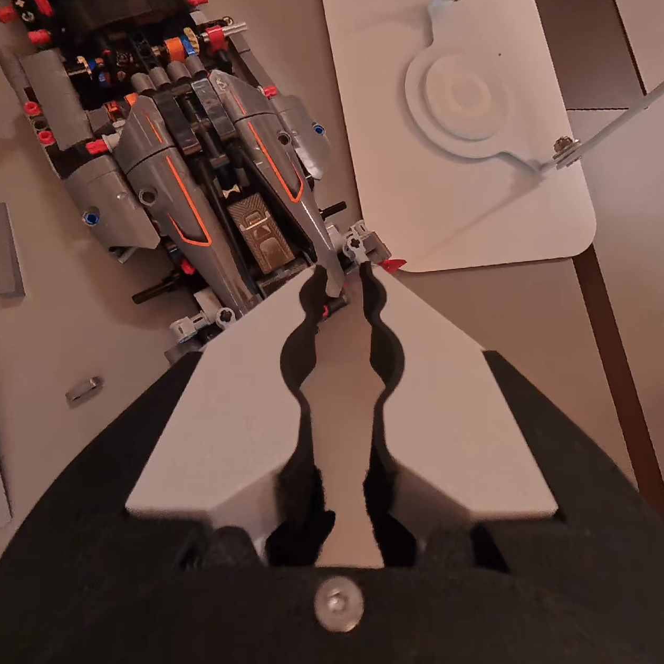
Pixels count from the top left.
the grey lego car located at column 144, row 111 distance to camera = 16.7 centimetres
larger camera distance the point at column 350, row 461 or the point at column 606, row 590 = the point at column 350, row 461
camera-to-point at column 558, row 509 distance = 6.4 centimetres
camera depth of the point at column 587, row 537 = 6.1 centimetres
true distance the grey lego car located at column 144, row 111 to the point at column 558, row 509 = 18.9 centimetres
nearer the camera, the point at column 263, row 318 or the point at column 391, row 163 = the point at column 263, row 318
